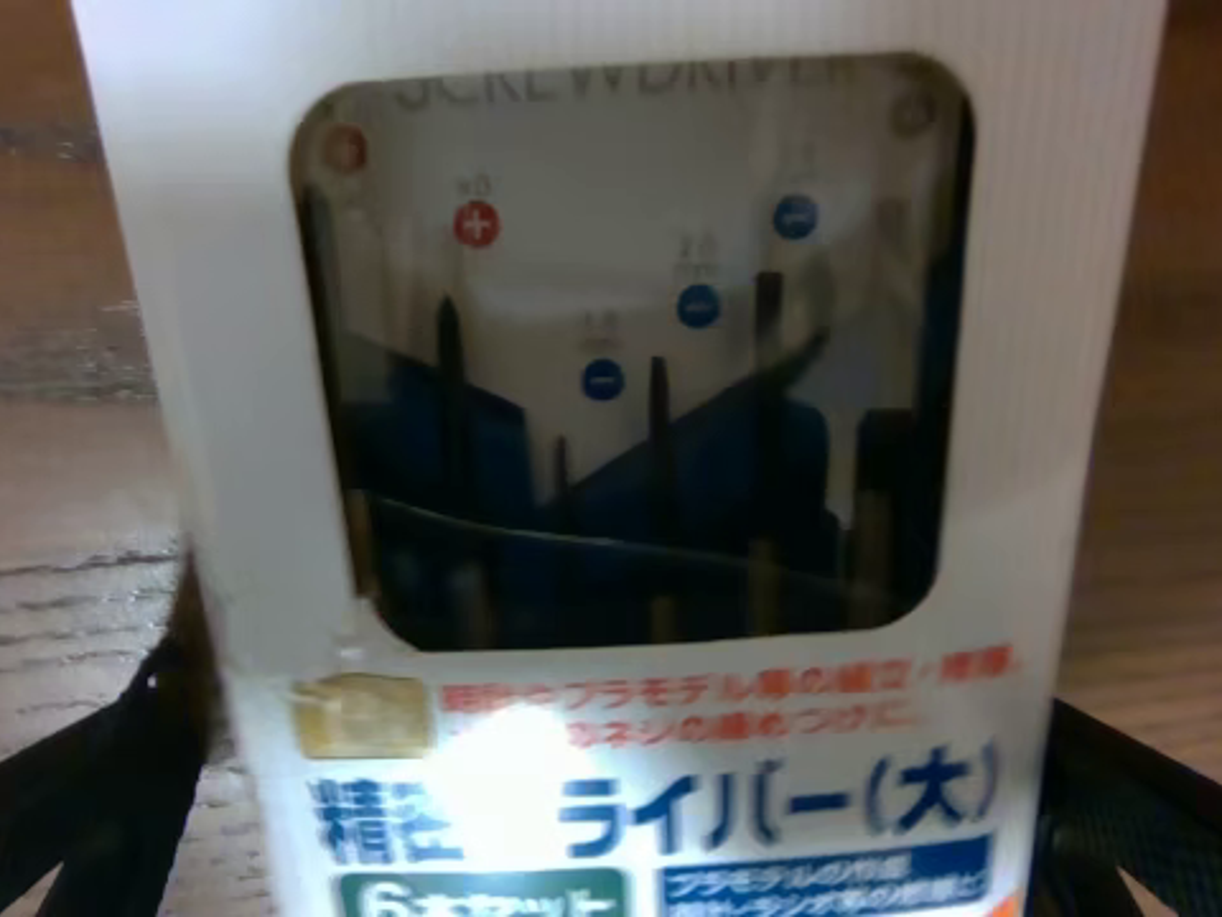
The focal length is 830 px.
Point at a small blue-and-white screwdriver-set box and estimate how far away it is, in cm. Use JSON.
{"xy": [627, 276], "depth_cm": 7.2}
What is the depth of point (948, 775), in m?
0.07
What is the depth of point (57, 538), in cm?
9.0
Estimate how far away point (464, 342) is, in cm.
7.4
